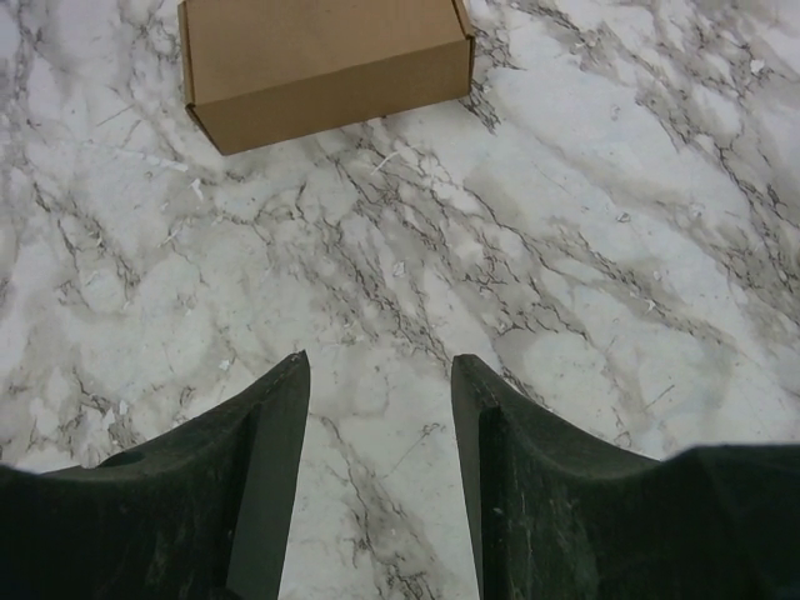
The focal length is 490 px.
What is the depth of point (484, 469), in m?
0.097
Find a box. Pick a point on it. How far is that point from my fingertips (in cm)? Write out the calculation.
Where the fingertips would meet: at (379, 362), depth ≈ 14.9 cm
Box: at (276, 69), depth ≈ 30.4 cm
Ahead = object depth - fingertip depth = 30.4 - 14.9 = 15.5 cm
Right of the fingertips ≈ -7.1 cm
Down from the fingertips ≈ -16.3 cm
Straight-line distance = √(ahead² + right² + down²) = √(15.5² + (-7.1)² + (-16.3)²) = 23.6 cm
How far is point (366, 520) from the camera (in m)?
0.269
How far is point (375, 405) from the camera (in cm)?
28.8
